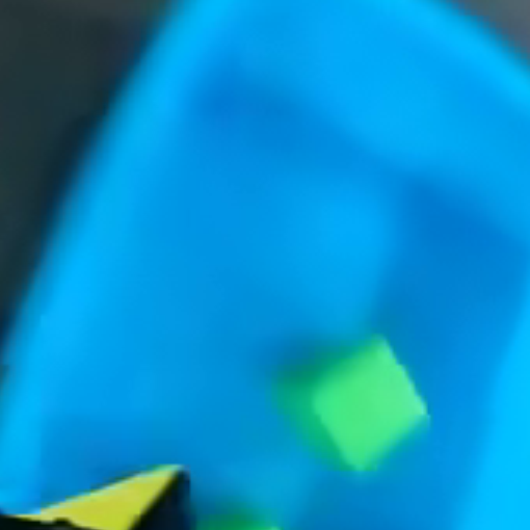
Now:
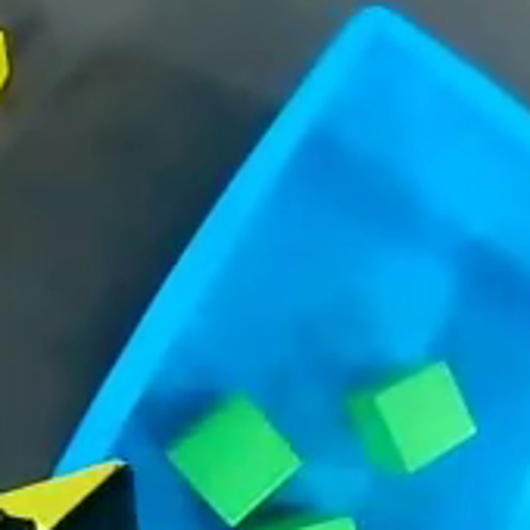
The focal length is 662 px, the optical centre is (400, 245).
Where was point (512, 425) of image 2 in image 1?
[462, 399]
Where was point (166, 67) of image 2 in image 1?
[27, 6]
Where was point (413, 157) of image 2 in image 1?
[324, 86]
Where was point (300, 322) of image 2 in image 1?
[207, 297]
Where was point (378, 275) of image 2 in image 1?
[294, 229]
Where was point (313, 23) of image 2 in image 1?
out of view
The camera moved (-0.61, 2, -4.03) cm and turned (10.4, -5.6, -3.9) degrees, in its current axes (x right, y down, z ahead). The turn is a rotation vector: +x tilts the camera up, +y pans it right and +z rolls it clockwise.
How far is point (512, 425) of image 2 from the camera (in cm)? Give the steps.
Match in image 1: (462, 399)
Lens distortion: too large to triangulate
Depth: about 25.7 cm
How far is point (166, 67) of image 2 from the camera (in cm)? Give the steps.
Match in image 1: (27, 6)
Lens distortion: too large to triangulate
Depth: about 24.3 cm
